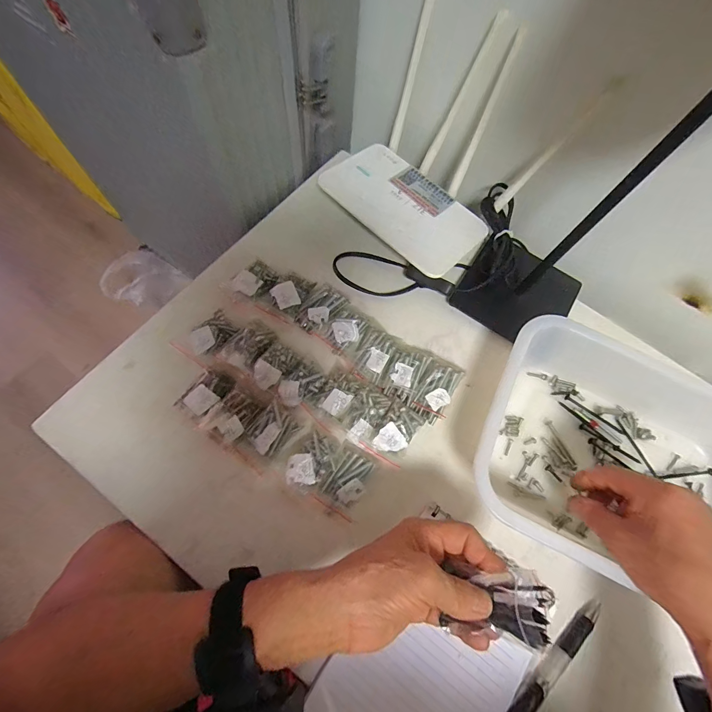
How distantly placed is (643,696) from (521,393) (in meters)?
0.280

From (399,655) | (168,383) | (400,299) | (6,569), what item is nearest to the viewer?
(399,655)

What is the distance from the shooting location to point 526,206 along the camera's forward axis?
0.469 metres

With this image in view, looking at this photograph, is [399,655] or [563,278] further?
[563,278]

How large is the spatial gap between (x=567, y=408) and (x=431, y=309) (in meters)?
0.186

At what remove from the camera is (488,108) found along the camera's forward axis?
0.386m

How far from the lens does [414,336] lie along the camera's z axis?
0.415 m

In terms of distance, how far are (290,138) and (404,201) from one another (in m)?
0.153

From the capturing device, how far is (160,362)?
1.228 feet

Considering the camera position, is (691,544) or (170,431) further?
(170,431)

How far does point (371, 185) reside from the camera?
0.444 metres

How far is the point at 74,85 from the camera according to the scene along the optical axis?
53.3 centimetres

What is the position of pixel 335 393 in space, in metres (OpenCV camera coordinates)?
(-0.021, 0.038, 0.359)

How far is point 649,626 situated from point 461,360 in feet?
0.980

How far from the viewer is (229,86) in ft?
1.047

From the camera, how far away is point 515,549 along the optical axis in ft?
1.139

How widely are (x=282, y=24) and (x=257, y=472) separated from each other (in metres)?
0.414

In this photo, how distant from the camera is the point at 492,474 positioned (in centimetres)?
36.9

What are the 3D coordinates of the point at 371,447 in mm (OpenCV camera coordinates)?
(15, 92, 359)

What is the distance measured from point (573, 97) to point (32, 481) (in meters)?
1.232

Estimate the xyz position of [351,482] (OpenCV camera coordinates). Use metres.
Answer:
(-0.004, 0.122, 0.342)

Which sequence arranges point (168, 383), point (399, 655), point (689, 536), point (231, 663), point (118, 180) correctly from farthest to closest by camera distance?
point (118, 180), point (168, 383), point (399, 655), point (689, 536), point (231, 663)

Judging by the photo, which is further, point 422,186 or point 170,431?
point 422,186
